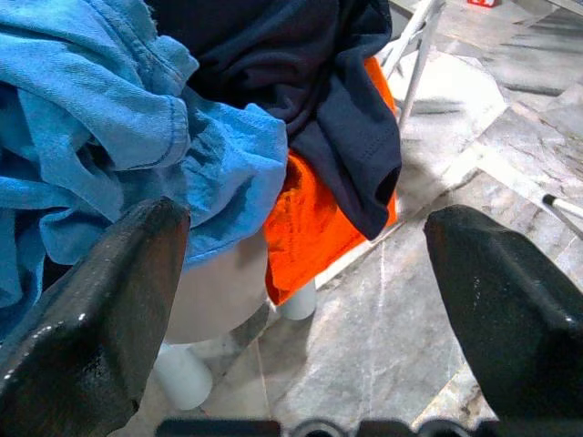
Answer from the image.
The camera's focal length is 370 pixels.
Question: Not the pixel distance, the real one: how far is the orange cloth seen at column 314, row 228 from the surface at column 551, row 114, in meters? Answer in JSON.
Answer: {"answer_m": 1.32}

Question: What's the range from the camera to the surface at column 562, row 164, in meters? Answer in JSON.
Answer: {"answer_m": 1.06}

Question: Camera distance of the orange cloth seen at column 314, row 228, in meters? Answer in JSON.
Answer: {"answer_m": 0.22}

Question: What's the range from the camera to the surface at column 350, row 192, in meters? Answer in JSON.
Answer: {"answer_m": 0.20}

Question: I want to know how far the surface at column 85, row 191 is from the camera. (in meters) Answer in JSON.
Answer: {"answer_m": 0.14}

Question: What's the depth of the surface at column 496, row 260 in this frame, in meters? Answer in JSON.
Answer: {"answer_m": 0.07}

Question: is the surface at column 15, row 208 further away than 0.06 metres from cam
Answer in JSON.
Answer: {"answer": true}

